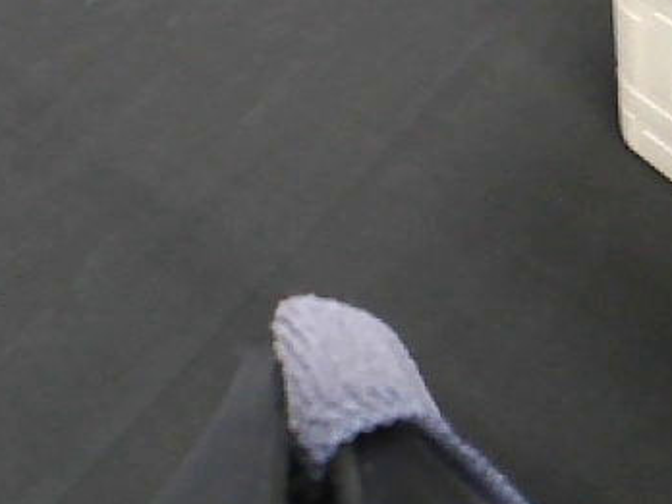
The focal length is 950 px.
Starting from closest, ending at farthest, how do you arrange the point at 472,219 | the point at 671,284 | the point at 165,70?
the point at 671,284 → the point at 472,219 → the point at 165,70

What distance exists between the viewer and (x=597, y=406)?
0.591m

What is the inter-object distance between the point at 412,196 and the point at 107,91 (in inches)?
11.81

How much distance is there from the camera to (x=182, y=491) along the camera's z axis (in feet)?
0.277

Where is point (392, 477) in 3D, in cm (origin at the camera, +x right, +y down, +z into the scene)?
(0.5, 2.0, 8.7)

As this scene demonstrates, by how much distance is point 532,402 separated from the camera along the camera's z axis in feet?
1.969

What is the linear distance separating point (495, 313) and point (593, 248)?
0.265ft

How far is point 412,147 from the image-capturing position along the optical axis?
2.365 feet

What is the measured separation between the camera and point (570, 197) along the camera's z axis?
2.199 feet

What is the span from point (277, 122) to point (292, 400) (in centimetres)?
67.2

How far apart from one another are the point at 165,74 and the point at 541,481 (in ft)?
1.507

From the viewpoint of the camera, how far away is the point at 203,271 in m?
0.698

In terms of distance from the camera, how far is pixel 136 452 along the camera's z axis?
2.080 feet

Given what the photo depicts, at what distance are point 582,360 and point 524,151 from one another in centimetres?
16.7

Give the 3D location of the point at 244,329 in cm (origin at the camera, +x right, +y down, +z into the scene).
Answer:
(-6.4, 5.3, 66.7)

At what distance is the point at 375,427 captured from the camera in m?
0.095

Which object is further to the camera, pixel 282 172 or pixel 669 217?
pixel 282 172

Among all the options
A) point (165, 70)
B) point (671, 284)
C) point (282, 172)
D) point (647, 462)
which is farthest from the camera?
point (165, 70)

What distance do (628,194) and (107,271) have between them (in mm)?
379

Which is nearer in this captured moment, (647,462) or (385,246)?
(647,462)

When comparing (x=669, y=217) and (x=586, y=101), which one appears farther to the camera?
(x=586, y=101)

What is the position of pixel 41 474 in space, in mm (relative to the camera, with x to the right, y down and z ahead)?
(-194, 145, 639)

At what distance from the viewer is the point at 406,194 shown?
2.292ft
